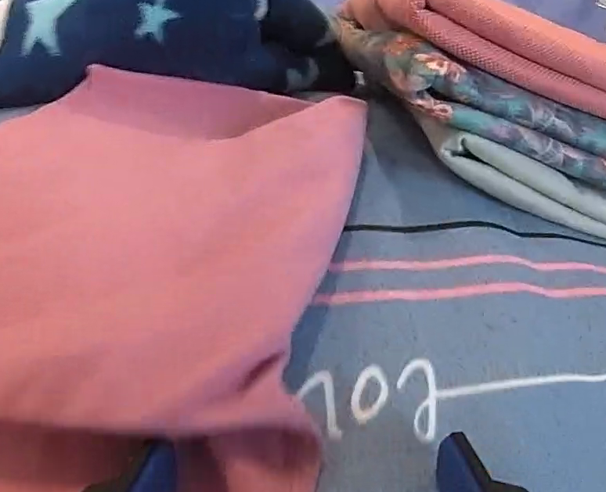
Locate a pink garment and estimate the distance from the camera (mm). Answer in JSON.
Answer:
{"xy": [15, 289], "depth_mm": 140}

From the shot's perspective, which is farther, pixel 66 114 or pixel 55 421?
pixel 66 114

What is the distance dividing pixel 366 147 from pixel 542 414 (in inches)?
5.82

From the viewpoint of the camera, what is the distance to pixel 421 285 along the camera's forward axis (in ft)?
0.535

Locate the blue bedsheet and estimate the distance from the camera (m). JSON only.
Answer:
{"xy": [578, 445], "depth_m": 0.119}

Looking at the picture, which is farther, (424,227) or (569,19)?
(569,19)

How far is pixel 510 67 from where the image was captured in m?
0.179

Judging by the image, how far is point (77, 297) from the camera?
0.138 meters

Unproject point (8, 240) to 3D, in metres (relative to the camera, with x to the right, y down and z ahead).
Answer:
(-0.112, -0.006, 0.159)

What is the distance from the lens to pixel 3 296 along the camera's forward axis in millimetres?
137

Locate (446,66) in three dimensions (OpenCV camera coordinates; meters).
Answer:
(0.057, -0.073, 0.179)

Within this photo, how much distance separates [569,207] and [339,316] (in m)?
0.126

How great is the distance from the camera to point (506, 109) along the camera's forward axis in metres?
0.180

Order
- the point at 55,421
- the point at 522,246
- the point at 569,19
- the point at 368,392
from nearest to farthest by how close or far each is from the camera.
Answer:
1. the point at 55,421
2. the point at 368,392
3. the point at 522,246
4. the point at 569,19

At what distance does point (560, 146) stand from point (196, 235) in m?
0.154

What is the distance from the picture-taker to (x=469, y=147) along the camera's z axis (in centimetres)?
18.9

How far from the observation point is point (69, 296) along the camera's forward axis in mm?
138

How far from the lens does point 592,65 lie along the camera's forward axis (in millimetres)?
181

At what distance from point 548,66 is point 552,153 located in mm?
40
